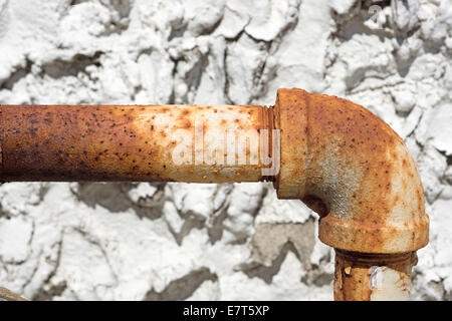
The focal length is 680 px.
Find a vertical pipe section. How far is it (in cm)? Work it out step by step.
Location: (373, 276)
Opposite edges: (334, 277), (410, 275)
Apparent span = sqrt((410 - 334)**2 + (277 - 275)**2) = 76 px
Actual span ~ 3.4 cm
Depth = focal length * actual span / apparent span = 680 * 3.4 / 76 = 30.4 cm
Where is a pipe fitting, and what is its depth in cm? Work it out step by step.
Location: (351, 174)
Opposite edges: (280, 89), (415, 250)
Apparent span = sqrt((415 - 280)**2 + (250 - 89)**2) = 210 px
Actual span ~ 9.1 cm
Depth = focal length * actual span / apparent span = 680 * 9.1 / 210 = 29.5 cm
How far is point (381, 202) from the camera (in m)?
0.294
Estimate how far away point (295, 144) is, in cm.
28.6
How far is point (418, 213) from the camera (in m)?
0.302
